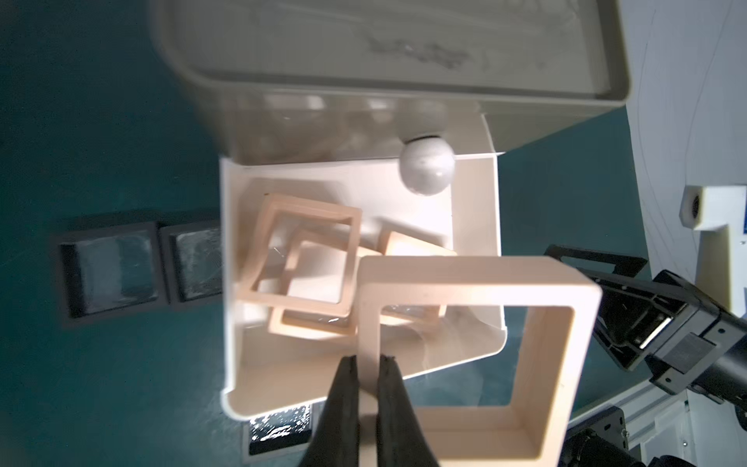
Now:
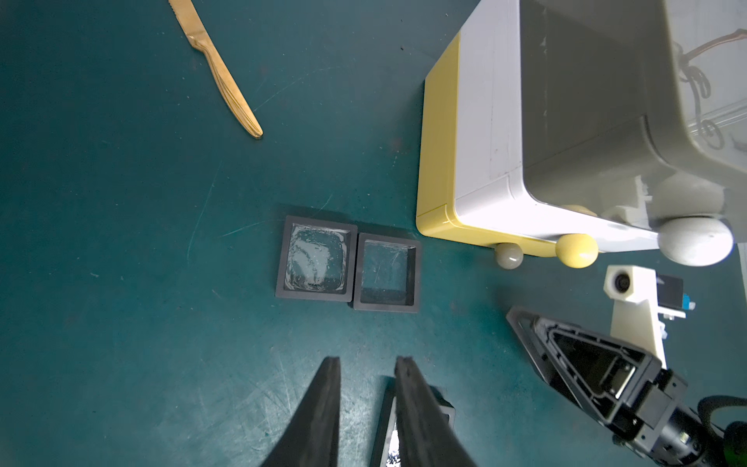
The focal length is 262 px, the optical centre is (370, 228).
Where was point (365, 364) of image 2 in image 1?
[214, 356]
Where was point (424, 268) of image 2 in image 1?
hidden
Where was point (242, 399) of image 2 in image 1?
[73, 433]
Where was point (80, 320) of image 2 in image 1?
out of view
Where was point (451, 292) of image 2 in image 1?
hidden
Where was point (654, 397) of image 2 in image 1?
moved
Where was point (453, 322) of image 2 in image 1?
hidden
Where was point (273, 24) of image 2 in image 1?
out of view
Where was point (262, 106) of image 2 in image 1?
out of view
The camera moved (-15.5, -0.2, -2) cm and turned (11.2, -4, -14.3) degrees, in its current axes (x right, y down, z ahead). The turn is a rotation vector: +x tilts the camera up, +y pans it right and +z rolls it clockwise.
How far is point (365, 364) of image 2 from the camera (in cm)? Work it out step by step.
Same point in image 1: (214, 356)
Lens distortion: small, but non-square pixels can throw off triangulation
Depth ~ 25.3 cm
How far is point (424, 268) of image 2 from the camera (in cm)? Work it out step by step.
Same point in image 1: hidden, so can't triangulate
Depth ~ 28.9 cm
